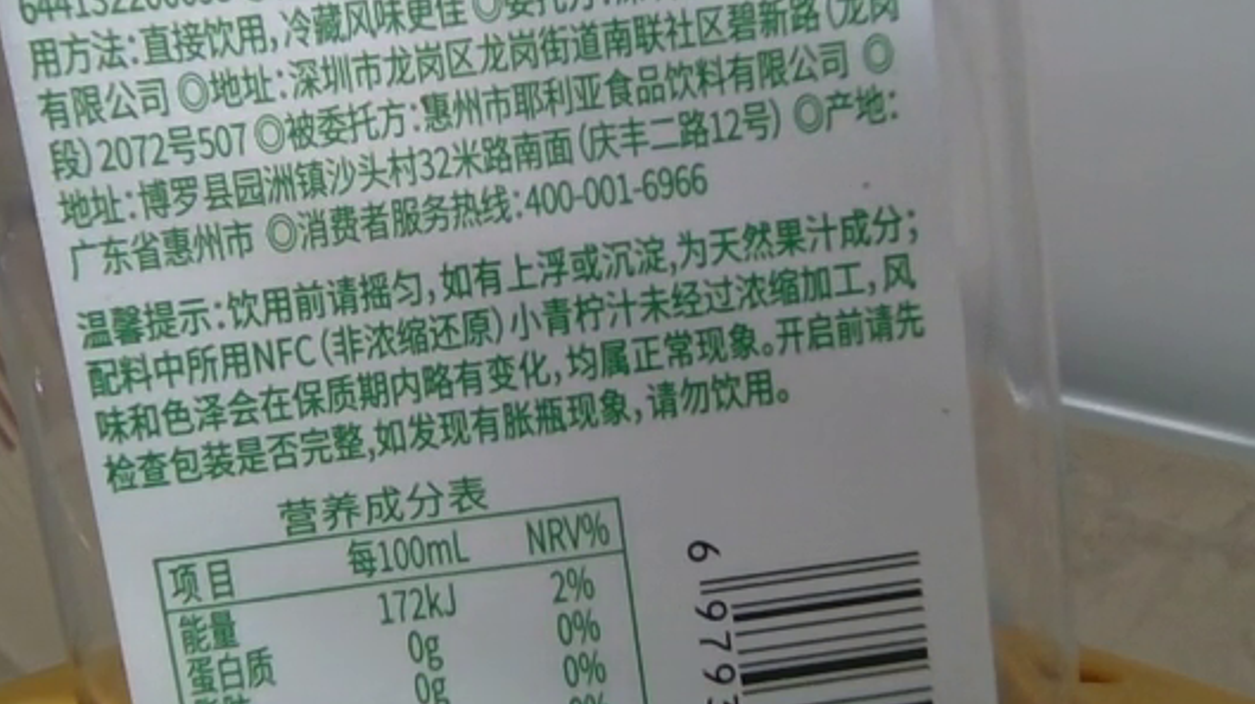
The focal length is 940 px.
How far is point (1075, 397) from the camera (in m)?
0.588
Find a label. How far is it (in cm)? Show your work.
Location: (489, 164)
Opposite edges: (71, 373), (957, 292)
Size in the image = √((957 − 71)² + (373 − 292)²) = 890 px
True size ≈ 5.1 cm
Depth = focal length × true size / size in the image = 940 × 5.1 / 890 = 5.4 cm
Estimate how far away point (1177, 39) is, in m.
0.511
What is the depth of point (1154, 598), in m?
0.463
